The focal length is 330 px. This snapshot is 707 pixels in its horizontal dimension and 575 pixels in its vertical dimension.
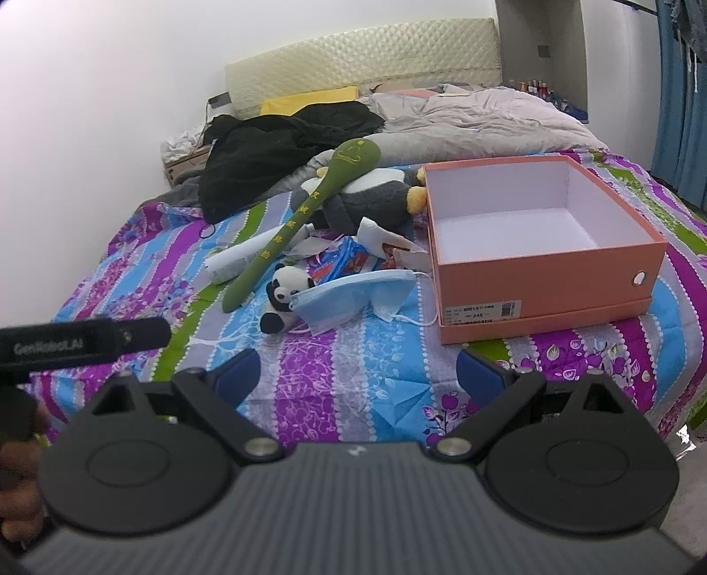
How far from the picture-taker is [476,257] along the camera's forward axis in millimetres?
529

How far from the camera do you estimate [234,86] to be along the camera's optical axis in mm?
1880

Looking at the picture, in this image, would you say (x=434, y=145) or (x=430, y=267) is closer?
(x=430, y=267)

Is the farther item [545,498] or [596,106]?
[596,106]

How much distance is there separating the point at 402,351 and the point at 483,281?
5.17 inches

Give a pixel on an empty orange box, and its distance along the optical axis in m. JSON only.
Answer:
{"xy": [544, 288], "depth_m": 0.329}

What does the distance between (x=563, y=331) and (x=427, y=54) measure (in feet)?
6.586

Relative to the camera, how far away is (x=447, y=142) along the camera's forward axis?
0.814 meters

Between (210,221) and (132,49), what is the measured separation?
1683 mm

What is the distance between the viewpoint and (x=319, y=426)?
0.353 metres

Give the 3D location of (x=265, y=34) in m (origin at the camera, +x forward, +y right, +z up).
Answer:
(1.717, -0.627, 1.605)

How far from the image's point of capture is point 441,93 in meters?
1.309

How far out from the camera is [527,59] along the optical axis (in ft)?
5.485

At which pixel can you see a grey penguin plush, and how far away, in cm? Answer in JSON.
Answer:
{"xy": [367, 199], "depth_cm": 59.4}

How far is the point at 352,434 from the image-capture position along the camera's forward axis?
1.128 ft

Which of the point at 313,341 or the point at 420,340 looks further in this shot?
the point at 313,341

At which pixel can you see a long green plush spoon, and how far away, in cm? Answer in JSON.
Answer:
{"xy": [288, 230], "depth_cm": 59.4}

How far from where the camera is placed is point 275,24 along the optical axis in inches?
66.06

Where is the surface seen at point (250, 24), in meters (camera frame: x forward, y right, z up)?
(1.665, -0.734, 1.687)

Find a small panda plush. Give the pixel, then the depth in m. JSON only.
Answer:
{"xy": [283, 297], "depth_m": 0.438}

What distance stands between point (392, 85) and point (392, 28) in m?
0.399

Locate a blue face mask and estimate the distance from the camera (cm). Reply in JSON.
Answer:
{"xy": [354, 297], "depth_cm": 45.6}
